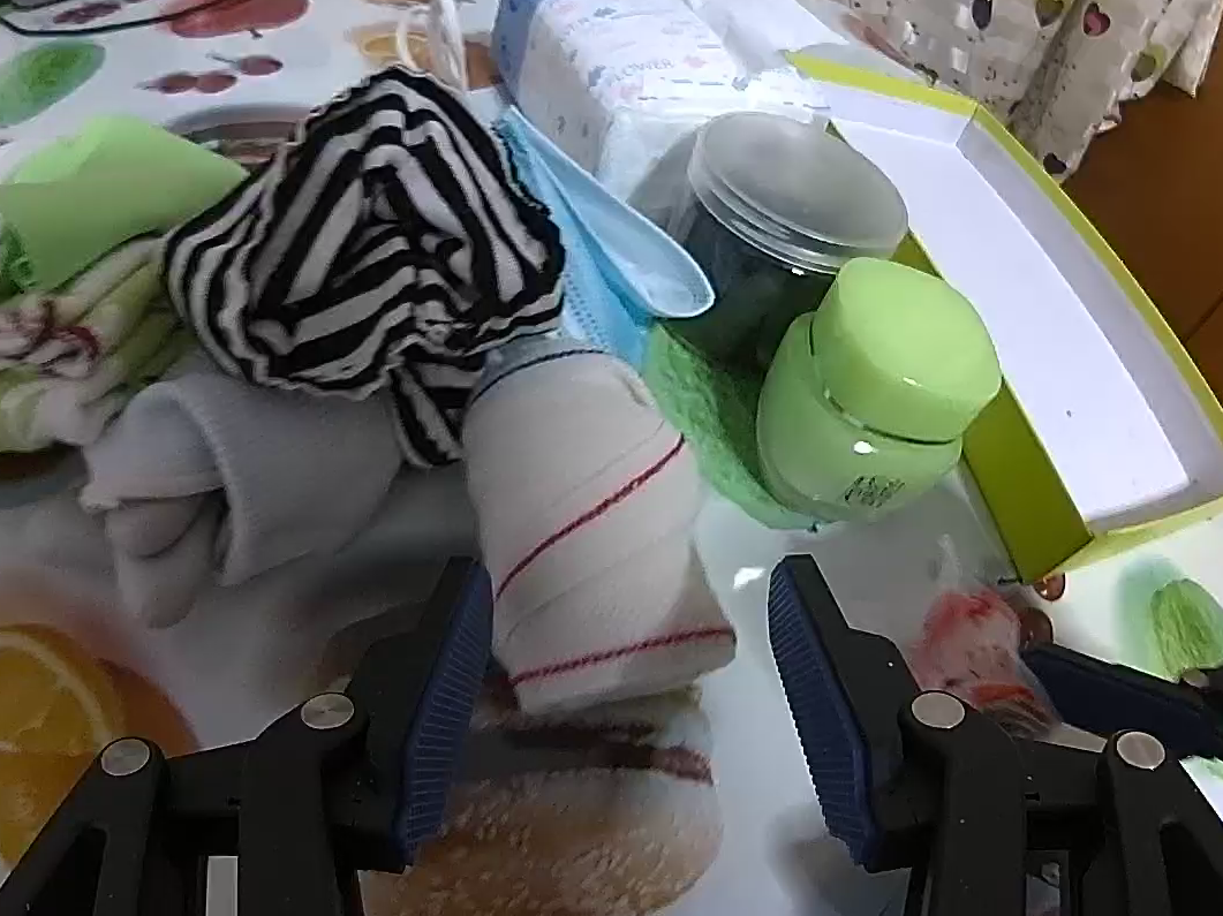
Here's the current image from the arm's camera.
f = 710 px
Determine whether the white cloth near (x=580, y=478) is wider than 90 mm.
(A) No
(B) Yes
A
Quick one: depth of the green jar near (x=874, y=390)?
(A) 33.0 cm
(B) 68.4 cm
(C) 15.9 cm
C
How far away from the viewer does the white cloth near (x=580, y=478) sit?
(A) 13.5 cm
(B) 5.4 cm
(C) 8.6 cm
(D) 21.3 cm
A
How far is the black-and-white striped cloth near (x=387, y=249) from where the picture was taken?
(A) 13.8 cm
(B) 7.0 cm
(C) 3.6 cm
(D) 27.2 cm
A
